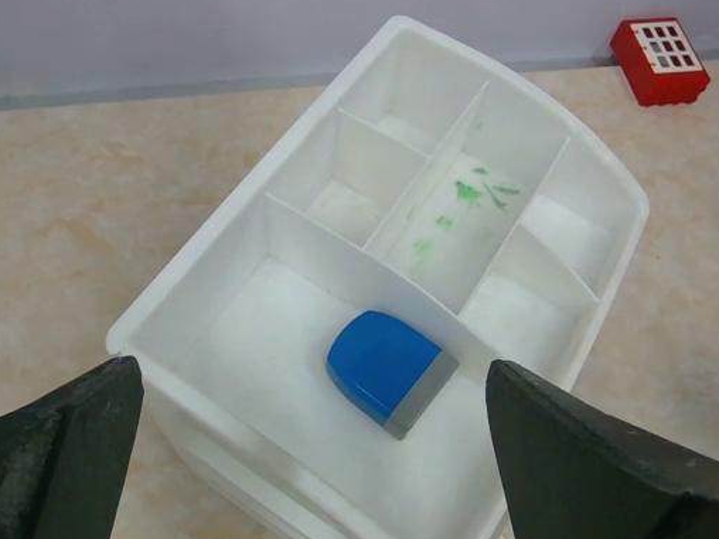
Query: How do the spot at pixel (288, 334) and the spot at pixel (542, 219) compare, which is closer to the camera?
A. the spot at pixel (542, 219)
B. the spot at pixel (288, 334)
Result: B.
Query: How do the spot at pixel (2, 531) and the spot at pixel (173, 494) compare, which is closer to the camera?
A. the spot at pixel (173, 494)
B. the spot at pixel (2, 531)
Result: B.
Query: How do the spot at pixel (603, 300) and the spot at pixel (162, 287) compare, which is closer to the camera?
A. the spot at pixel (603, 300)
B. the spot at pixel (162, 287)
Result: B.
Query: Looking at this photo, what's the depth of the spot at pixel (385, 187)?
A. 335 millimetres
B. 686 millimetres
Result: A.
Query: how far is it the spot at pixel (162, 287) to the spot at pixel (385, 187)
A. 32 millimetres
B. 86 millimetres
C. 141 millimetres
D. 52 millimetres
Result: C.
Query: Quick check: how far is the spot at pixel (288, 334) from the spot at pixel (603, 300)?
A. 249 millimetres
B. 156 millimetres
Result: B.
